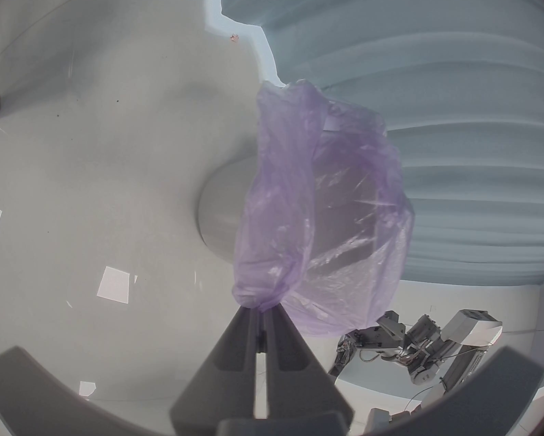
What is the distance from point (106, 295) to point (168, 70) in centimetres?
32.5

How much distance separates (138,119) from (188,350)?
0.368 metres

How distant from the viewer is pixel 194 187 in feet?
0.825

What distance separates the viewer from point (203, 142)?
0.256 metres

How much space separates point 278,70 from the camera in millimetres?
351

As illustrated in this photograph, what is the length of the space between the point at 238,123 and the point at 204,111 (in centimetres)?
7.6

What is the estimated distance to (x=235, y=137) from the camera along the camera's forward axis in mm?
310

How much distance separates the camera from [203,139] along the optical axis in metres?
0.257

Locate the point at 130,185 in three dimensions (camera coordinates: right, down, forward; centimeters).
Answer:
(-17.5, -3.9, 17.7)

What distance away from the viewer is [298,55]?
0.311 m

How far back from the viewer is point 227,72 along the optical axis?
0.893 ft

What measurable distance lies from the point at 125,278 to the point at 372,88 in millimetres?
641

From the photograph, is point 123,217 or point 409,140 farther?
point 409,140

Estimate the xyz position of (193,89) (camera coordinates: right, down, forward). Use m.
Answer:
(-0.124, -0.206, 0.227)

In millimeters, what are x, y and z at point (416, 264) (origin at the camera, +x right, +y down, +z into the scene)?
(1290, 417, 1314)

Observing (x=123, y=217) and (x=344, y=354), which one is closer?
(x=123, y=217)

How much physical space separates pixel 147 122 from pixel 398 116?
0.535 m

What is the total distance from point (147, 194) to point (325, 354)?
4.208 feet

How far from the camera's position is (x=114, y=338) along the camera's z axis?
0.151 m

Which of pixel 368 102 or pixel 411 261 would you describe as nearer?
pixel 368 102

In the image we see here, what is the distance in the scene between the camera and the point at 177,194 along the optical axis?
0.231 meters

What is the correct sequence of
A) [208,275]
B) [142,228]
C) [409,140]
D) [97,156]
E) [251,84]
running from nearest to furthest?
[97,156]
[142,228]
[208,275]
[251,84]
[409,140]

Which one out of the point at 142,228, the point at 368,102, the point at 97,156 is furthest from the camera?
the point at 368,102
